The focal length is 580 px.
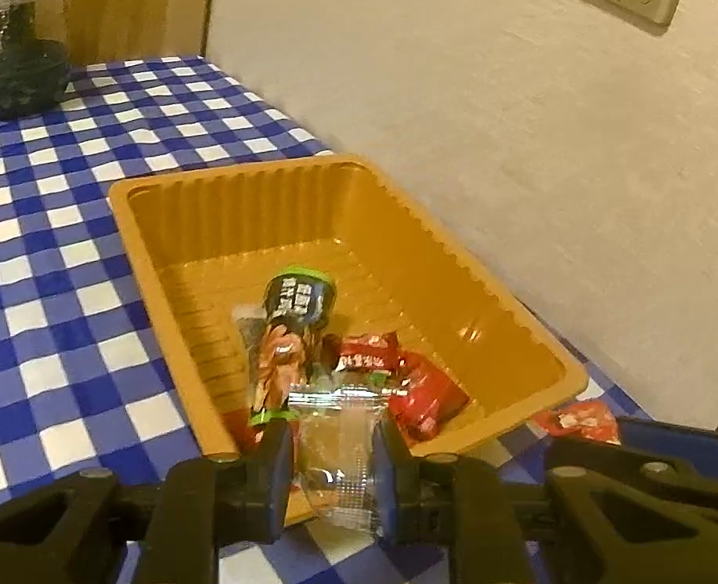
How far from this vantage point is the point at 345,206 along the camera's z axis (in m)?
0.473

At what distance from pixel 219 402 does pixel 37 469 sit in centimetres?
11.5

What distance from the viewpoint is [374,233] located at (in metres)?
0.453

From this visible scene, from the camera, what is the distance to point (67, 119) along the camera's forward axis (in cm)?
56.1

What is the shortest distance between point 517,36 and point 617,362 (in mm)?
259

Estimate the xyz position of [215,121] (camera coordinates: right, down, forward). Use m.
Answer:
(-0.158, -0.190, 0.616)

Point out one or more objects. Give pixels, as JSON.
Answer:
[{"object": "clear-wrapped brown snack", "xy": [340, 461]}]

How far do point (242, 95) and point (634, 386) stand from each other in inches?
21.39

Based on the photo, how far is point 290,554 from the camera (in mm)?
270

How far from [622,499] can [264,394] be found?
23.4 centimetres

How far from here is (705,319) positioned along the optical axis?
349mm

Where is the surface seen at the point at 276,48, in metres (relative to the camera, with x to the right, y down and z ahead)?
(-0.096, -0.288, 0.644)

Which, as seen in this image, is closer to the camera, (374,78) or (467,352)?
(467,352)

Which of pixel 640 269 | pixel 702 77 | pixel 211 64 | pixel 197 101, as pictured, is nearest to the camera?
pixel 702 77

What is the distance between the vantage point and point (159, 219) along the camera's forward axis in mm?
397

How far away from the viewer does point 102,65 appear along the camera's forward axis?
68.6 cm

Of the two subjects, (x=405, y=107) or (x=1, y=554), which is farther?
(x=405, y=107)

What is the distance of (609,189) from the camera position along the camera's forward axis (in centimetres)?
38.5
